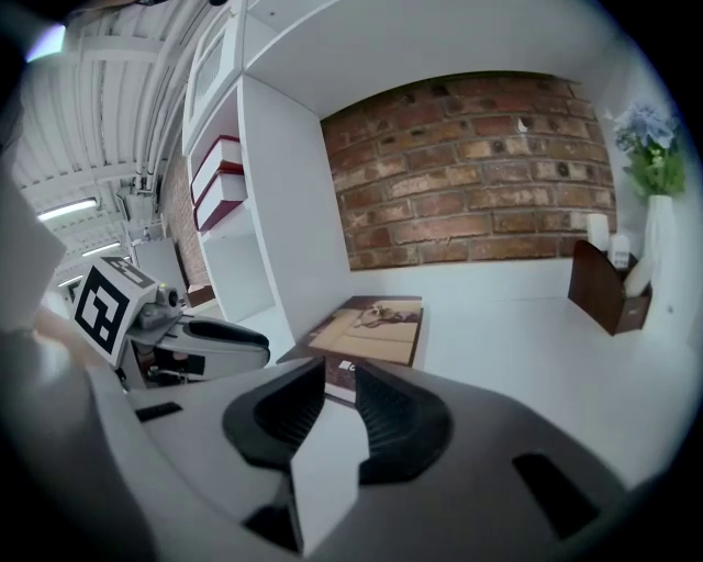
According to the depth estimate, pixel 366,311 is 305 millimetres from the camera.
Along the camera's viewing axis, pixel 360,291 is 422 millimetres out.
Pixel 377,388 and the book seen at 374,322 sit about 183 millimetres from each other.
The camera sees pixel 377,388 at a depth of 81 millimetres.
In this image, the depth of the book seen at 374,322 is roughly 261 millimetres.
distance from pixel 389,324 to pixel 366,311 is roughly 68 millimetres
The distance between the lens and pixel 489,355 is 165 millimetres.
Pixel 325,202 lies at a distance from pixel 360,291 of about 229 millimetres.
